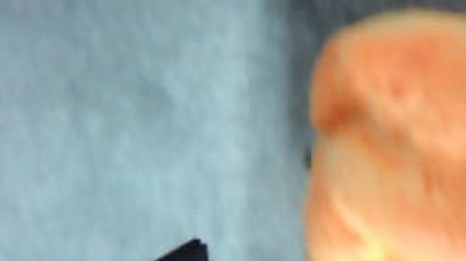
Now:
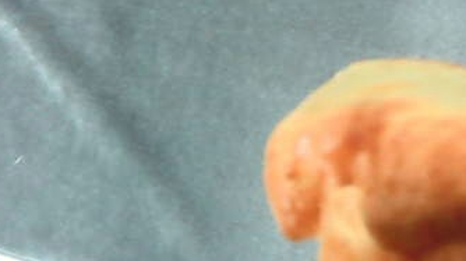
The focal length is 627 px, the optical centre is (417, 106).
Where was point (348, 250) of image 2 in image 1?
moved
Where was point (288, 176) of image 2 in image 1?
moved
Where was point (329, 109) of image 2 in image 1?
moved
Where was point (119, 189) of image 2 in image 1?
out of view
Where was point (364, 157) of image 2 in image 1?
moved
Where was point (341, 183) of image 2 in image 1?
moved
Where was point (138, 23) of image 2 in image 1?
out of view
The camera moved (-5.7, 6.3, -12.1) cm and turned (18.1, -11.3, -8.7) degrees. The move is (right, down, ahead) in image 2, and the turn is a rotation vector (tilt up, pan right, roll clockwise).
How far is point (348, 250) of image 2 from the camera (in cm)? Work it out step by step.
Match in image 1: it moved, so can't triangulate
Depth by eye ≈ 8.2 cm
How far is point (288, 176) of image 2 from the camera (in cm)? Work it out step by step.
Match in image 1: it moved, so can't triangulate
Depth by eye ≈ 8.9 cm
